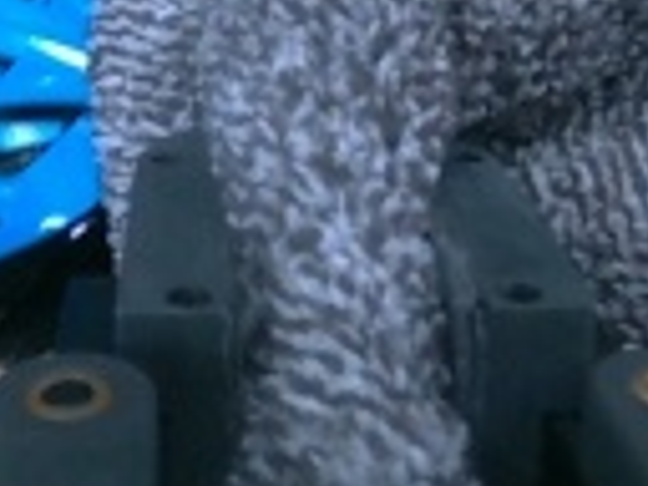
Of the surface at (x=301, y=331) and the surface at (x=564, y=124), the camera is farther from the surface at (x=564, y=124).
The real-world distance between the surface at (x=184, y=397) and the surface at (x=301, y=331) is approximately 1.1 cm.
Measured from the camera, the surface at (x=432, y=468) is 7.7 cm away.
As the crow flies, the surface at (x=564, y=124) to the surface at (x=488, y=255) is 2.7 cm.
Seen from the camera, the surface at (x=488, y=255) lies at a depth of 8.3 cm.
